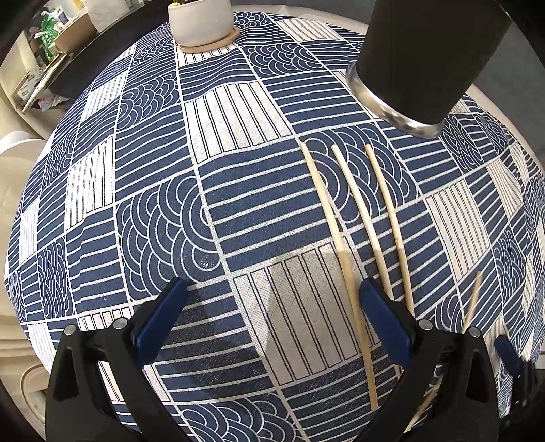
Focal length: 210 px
Of the two, the point at (278, 100) and the point at (287, 289), which one is farther back?
Answer: point at (278, 100)
Tell me the distance from the viewpoint to the point at (143, 151). (Unit: centimetres) Just the number.
Answer: 14
Under 4.7 centimetres from the camera, the point at (256, 314)? (Y/N)
Answer: N
Find the distance between the point at (354, 135) and the camera. (Unit: centimetres) Just the number.
Answer: 14
Give me the depth of the point at (142, 135). (Unit: centimetres) Just the number.
Answer: 14
In this picture, how far from the camera is the point at (166, 196)? (Unit: centimetres) Just the number.
Answer: 13
